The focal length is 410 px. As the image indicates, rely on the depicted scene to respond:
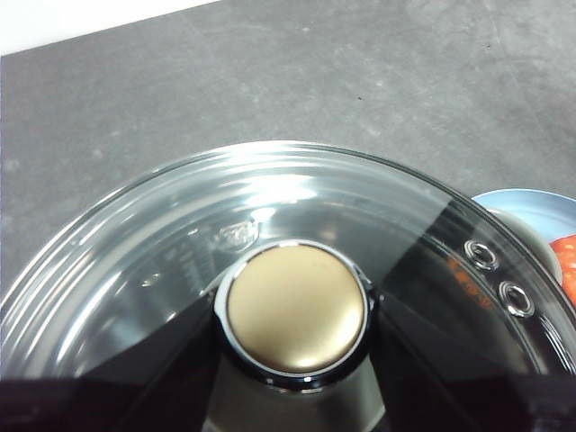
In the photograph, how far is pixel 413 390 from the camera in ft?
0.293

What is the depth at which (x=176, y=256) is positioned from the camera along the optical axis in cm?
17.3

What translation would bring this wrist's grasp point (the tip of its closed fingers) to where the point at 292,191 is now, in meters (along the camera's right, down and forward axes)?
(-0.001, -0.038, 0.053)

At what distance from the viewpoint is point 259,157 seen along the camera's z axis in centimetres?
18.7

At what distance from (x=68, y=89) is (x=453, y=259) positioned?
483 millimetres

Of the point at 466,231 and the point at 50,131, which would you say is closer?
the point at 466,231

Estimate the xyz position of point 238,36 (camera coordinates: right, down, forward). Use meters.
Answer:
(-0.078, -0.247, 0.562)

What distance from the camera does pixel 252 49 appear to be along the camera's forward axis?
544 millimetres

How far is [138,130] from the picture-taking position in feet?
1.457

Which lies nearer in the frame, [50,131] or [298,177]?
[298,177]

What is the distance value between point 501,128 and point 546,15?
30.8 cm

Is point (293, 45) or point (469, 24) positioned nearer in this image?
point (293, 45)

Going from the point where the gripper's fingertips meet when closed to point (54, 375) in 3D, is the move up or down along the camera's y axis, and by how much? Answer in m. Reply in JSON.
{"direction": "down", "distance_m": 0.029}

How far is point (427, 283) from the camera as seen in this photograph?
169 mm

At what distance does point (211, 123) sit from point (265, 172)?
0.959 ft

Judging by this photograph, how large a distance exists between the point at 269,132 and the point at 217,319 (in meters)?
0.362

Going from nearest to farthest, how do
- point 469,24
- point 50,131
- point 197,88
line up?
1. point 50,131
2. point 197,88
3. point 469,24

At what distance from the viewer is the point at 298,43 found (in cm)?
55.8

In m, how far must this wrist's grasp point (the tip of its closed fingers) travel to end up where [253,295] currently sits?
0.030

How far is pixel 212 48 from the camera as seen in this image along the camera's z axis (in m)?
0.543

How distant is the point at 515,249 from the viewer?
6.41 inches

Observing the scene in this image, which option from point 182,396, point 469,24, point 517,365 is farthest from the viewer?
point 469,24

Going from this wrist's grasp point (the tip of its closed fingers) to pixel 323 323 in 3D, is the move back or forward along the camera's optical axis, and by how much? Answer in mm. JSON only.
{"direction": "back", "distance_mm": 31}

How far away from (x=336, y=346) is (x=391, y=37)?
22.44 inches

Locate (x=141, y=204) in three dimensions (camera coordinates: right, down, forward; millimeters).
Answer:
(-65, -5, 174)

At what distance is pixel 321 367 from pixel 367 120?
0.411 metres

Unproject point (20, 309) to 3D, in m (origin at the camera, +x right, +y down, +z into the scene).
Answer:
(-0.099, 0.033, 0.147)
